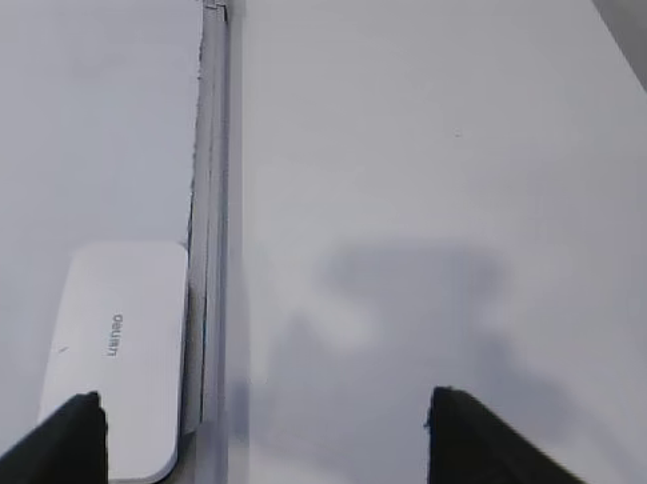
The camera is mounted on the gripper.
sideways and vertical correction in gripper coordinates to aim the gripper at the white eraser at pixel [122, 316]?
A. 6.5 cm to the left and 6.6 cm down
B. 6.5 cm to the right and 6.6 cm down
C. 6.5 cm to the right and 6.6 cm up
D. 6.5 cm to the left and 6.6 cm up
A
